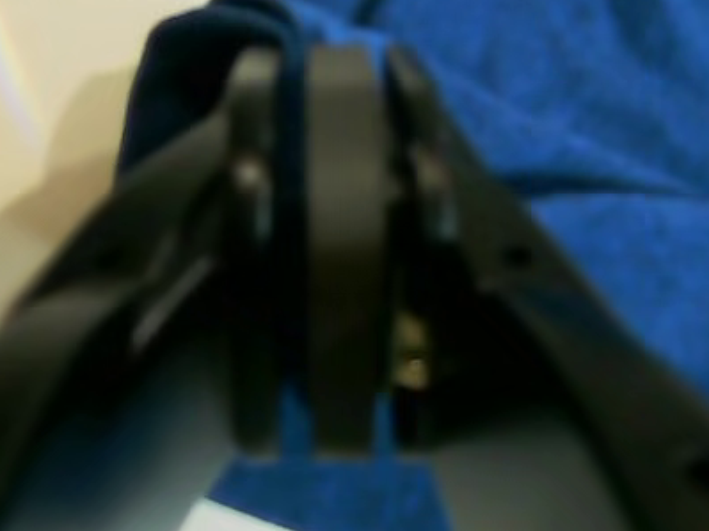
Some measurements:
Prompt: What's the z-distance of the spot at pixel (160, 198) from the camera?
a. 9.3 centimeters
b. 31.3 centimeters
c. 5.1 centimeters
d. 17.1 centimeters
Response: a. 9.3 centimeters

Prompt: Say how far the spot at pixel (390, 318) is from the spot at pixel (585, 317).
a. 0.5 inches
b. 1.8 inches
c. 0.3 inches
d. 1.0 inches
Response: d. 1.0 inches

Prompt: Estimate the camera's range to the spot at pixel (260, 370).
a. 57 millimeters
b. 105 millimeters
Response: b. 105 millimeters

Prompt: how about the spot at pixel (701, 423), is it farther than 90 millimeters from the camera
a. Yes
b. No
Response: b. No

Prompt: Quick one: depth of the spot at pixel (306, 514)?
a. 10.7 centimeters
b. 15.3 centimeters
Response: b. 15.3 centimeters

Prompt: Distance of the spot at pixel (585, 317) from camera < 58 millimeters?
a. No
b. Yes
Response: a. No

